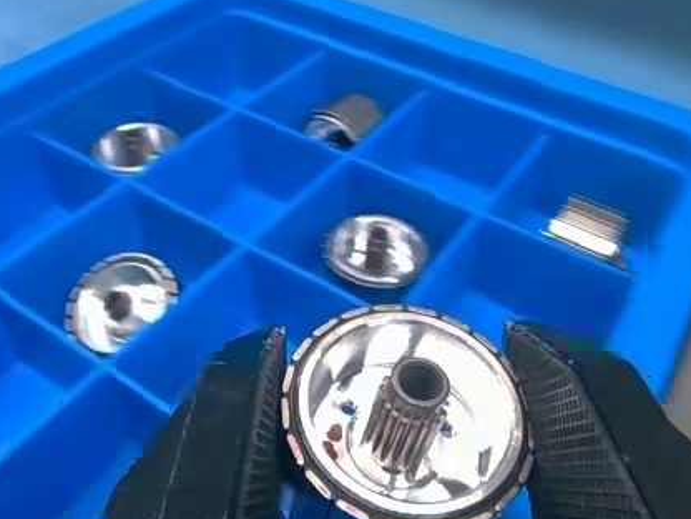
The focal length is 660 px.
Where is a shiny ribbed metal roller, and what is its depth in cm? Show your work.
Pixel: (404, 420)
Opposite edges: (288, 444), (529, 444)
Span in pixels = 529 − 288 = 241 px
Physical span ≈ 3.1 cm
Distance from the camera = focal length × physical span / span in pixels = 660 × 3.1 / 241 = 8.5 cm
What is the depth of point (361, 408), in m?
0.09
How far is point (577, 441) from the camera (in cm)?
7.4
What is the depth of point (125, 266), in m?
0.21
